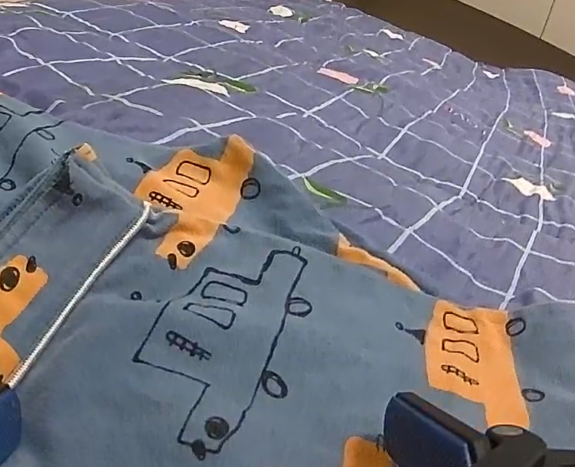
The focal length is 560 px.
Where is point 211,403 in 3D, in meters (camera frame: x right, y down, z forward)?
(-0.020, 0.046, 0.150)

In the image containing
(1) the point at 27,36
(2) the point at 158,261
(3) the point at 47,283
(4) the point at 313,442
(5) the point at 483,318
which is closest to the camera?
(4) the point at 313,442

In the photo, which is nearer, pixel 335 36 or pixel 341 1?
pixel 335 36

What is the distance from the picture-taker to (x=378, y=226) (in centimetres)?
29.4

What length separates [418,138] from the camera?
0.474 m

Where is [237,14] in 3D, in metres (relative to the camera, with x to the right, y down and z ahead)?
(-0.061, -0.302, 0.740)

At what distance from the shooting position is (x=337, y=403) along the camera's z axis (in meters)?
0.163

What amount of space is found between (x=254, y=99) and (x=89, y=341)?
29.6 centimetres

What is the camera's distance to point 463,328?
0.699 feet

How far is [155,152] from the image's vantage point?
0.267 meters

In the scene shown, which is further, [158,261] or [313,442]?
[158,261]

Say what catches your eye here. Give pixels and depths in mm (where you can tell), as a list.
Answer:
- white drawstring [79,295]: 173 mm
- purple checked bedspread [541,157]

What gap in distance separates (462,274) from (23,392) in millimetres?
225

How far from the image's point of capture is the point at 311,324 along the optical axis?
19.1 cm

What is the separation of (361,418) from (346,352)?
2.8 centimetres

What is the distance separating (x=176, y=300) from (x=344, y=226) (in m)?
0.109

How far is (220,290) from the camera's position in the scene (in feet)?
0.638

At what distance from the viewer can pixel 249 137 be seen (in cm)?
34.3
